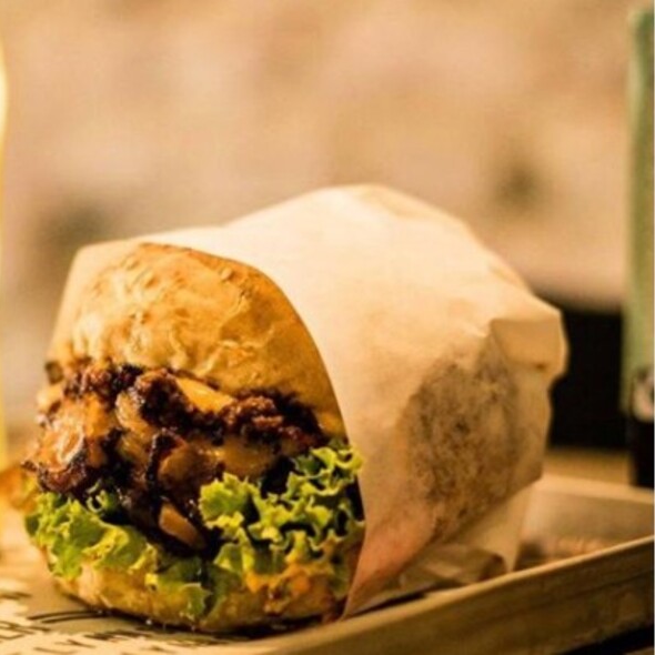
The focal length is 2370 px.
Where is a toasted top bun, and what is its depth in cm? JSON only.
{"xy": [198, 326], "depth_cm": 68.7}
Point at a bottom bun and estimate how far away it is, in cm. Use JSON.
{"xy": [217, 615], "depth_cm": 66.0}
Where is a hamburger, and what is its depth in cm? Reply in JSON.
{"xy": [286, 414], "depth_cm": 67.7}
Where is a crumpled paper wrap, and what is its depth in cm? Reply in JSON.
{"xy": [406, 369], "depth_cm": 69.3}
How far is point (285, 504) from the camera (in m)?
0.66
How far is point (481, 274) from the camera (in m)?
0.75
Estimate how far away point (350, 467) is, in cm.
66.2
